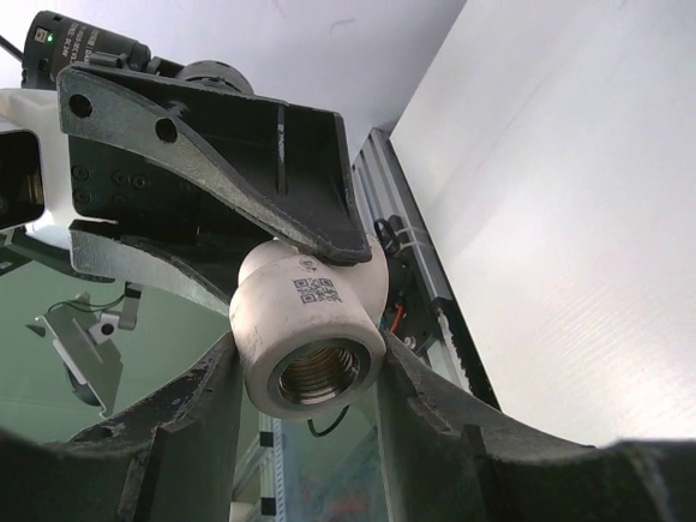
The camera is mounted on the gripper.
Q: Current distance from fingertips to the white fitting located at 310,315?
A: 4.0 centimeters.
